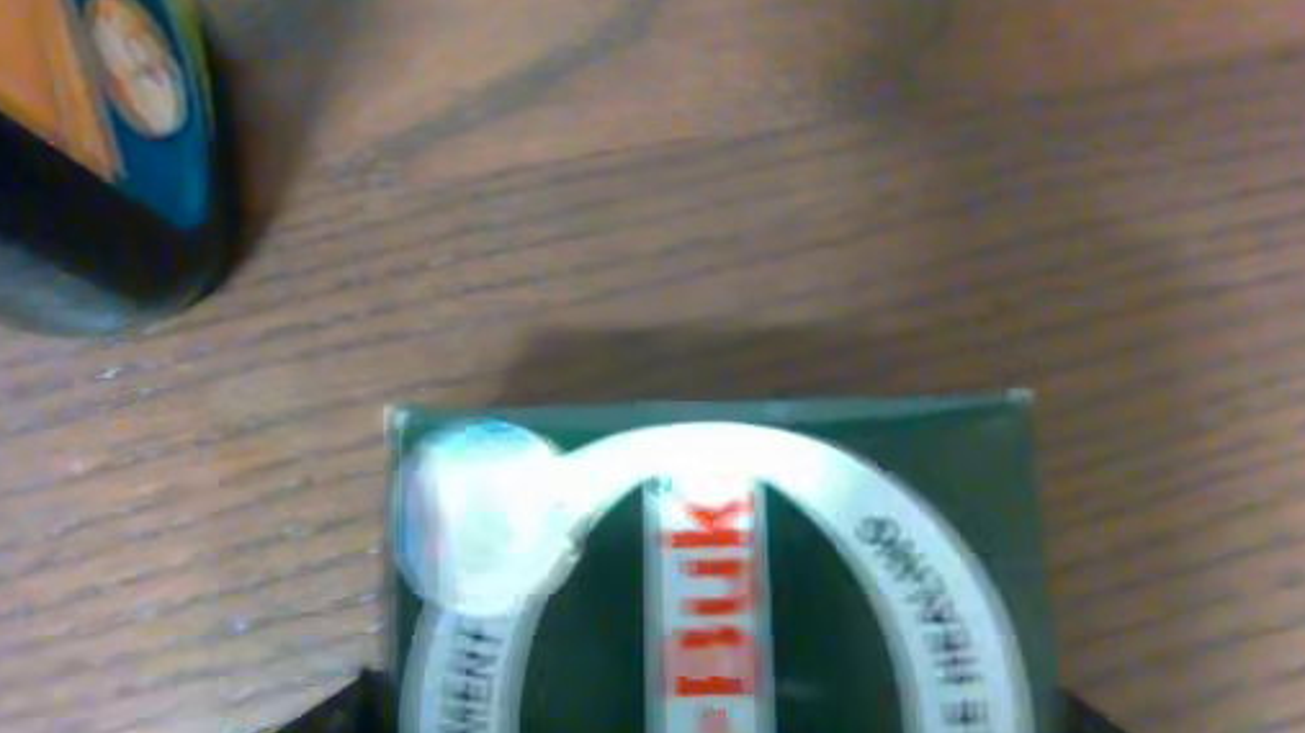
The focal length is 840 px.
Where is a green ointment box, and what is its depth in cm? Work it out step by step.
Position in the image: (727, 654)
Edge pixels: (391, 661), (1052, 647)
Size in pixels = √((1052 - 391)² + (661 - 647)²) = 661 px
Real size ≈ 6.1 cm
Distance from the camera = focal length · real size / size in pixels = 840 · 6.1 / 661 = 7.8 cm
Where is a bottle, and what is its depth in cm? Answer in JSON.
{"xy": [63, 217], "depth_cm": 7.9}
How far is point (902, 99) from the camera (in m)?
0.111
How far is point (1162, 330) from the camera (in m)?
0.107
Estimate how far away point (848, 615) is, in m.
0.078
